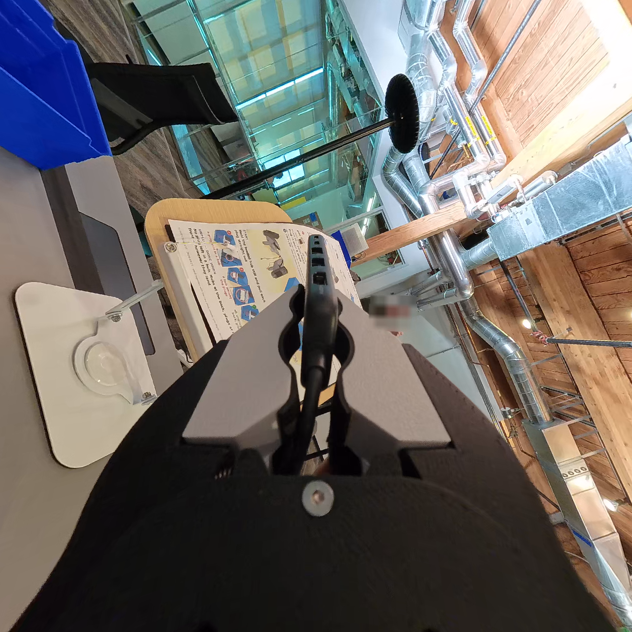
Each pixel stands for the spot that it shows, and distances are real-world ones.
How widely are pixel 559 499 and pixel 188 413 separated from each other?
4.41 m

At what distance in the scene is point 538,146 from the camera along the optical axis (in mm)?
1915

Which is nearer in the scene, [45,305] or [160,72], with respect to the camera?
[45,305]

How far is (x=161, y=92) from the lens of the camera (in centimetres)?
96.7

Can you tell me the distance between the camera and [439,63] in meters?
2.56

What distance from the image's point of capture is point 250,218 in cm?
41.8

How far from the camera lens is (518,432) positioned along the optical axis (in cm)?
356.5

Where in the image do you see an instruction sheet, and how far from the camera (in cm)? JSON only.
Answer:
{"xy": [245, 260], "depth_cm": 39.1}

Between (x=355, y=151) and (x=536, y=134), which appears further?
(x=355, y=151)

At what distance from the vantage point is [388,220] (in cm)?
402.2

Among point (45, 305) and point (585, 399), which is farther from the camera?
point (585, 399)

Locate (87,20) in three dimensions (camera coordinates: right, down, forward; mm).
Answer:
(-1992, -2581, 2314)

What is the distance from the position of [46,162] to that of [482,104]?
381.8 centimetres

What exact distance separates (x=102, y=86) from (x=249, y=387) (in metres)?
1.39

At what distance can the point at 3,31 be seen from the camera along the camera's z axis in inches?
14.87

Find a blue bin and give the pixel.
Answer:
(37, 92)

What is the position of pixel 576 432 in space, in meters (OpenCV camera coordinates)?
(2.994, 1.335, 3.051)

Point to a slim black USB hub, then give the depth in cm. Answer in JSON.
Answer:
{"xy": [318, 283], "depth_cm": 10.5}

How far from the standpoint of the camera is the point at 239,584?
40 mm

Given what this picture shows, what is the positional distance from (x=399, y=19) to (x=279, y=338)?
4307 mm
